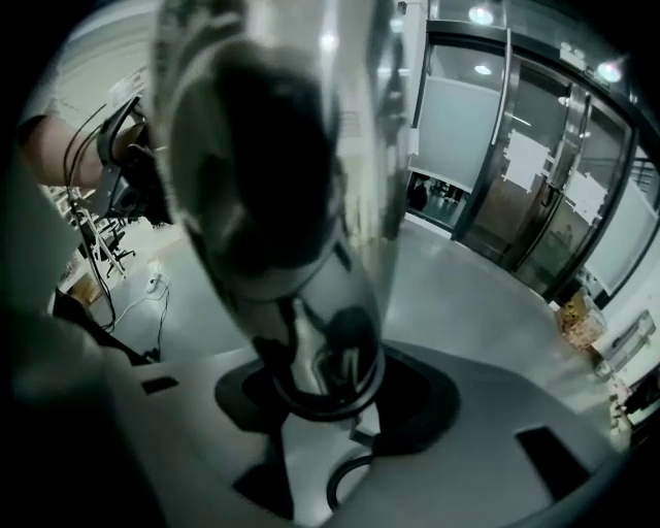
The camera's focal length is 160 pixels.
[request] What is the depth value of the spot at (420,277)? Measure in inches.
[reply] 49.9 in
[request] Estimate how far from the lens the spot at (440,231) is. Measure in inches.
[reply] 75.0 in
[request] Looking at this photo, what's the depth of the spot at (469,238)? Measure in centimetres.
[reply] 170.6 cm
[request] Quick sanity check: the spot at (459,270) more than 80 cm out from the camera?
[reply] yes
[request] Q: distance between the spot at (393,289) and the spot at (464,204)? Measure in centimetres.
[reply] 158.8 cm
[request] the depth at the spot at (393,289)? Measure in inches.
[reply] 45.6 in
